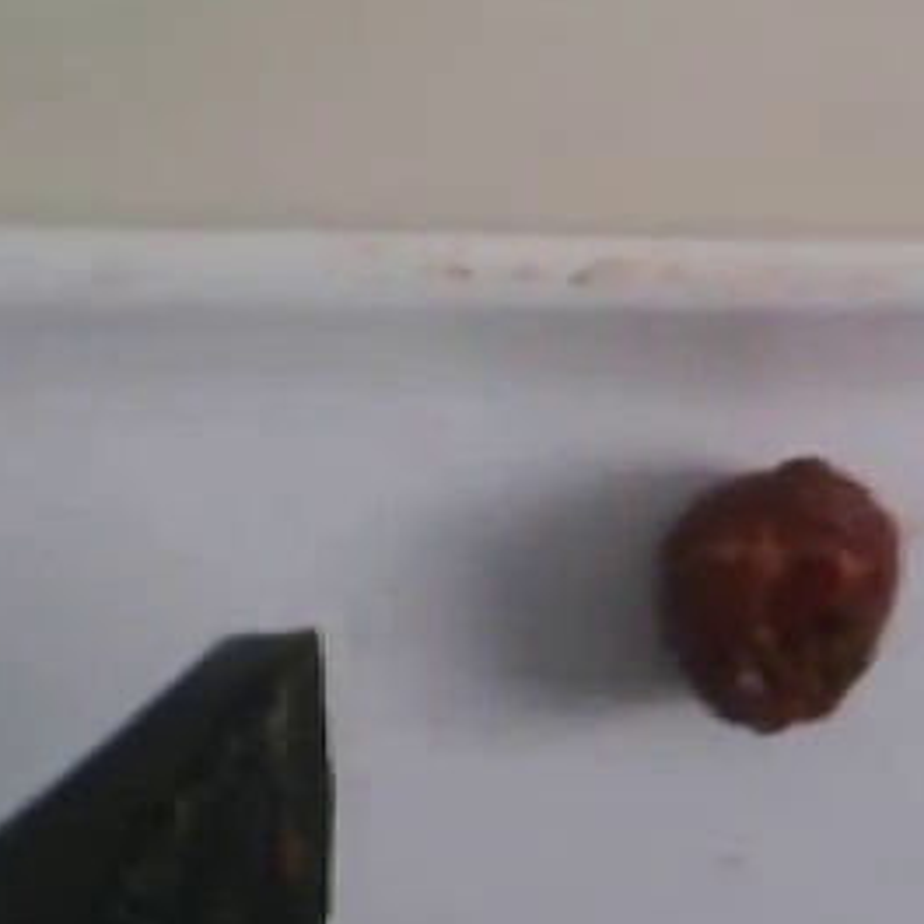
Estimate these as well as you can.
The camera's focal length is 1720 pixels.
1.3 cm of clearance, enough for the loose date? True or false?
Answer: False
